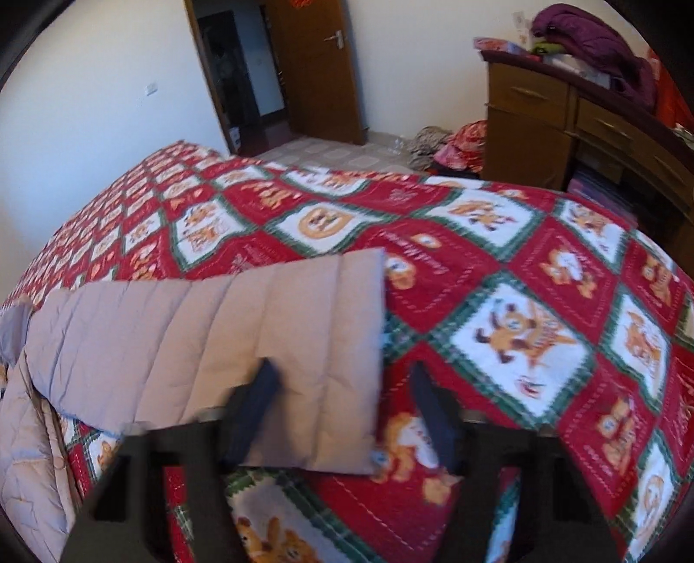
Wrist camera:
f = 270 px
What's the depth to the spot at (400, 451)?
~0.118 m.
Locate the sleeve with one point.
(226, 347)
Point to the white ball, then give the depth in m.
White ball not found.
